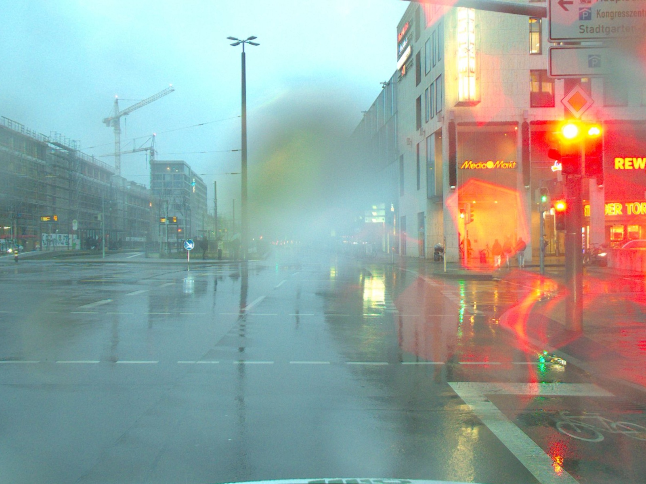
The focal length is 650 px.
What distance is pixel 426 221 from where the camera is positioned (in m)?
51.5

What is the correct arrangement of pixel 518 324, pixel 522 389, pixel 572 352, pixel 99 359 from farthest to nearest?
pixel 518 324, pixel 572 352, pixel 99 359, pixel 522 389

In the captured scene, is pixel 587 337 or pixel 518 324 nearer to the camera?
pixel 587 337

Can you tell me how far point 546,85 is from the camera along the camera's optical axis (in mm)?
10751

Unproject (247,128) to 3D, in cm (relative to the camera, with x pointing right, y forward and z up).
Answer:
(-533, 4574, 764)

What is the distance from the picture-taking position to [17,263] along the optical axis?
41137 millimetres

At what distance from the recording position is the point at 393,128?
56.1 metres

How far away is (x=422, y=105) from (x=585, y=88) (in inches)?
1675

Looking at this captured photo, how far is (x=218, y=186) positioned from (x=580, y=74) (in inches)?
1209

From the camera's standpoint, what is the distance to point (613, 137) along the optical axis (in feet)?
159

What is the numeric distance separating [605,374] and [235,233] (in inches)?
1303

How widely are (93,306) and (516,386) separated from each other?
9806mm

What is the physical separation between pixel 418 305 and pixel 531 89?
44424 millimetres

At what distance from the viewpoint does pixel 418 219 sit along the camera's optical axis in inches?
2145

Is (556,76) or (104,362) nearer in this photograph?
(104,362)

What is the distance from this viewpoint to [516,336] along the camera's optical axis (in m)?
10.8

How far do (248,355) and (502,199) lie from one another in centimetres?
4338

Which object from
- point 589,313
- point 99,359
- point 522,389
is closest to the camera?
point 522,389

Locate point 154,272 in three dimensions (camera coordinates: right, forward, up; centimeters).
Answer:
(-1001, 3864, -172)

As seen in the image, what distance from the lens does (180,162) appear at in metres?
38.9

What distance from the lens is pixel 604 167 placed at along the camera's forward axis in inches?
1781

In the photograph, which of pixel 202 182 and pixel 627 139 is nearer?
pixel 202 182

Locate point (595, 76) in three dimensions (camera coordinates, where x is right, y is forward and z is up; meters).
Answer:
(4.40, 10.51, 2.56)
